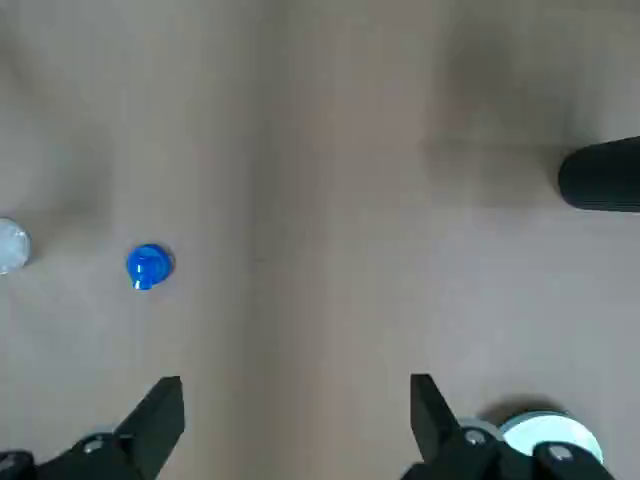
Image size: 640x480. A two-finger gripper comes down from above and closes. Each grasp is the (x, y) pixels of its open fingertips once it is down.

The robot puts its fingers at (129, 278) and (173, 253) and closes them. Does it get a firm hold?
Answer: Yes

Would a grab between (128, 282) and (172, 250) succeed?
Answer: Yes

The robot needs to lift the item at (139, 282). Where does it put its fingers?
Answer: [[138, 240], [161, 291]]

